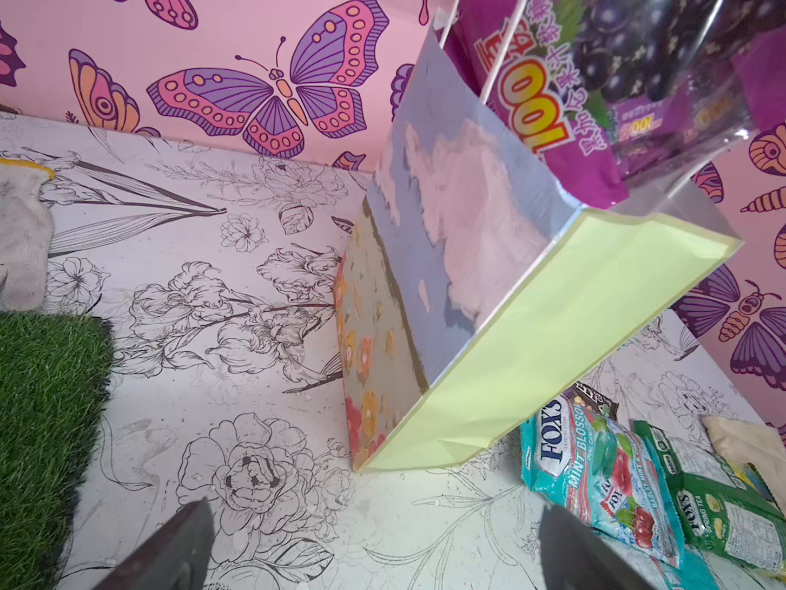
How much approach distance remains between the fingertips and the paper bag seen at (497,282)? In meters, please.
0.09 meters
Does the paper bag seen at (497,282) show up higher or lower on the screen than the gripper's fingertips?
Higher
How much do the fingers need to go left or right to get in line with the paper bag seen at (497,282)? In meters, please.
Right by 0.05 meters
